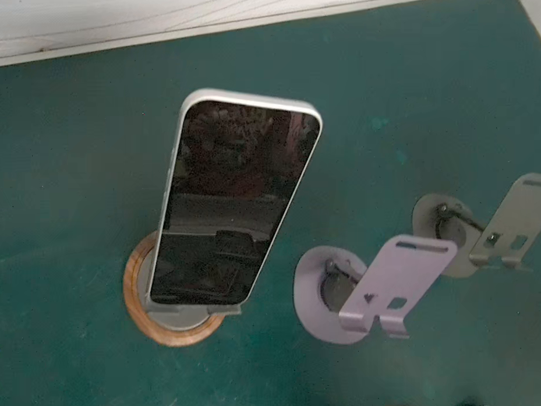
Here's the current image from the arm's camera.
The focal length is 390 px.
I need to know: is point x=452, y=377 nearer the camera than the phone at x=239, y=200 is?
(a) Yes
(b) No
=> (b)
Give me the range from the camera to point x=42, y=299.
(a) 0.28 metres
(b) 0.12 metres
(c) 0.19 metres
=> (a)
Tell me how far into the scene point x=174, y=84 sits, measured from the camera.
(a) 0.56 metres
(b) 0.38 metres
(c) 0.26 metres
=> (b)
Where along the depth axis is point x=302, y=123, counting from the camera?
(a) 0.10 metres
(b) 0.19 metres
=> (b)
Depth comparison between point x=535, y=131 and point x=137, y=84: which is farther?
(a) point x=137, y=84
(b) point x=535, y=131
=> (b)
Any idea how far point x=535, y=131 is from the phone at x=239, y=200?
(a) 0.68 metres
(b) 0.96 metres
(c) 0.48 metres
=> (c)
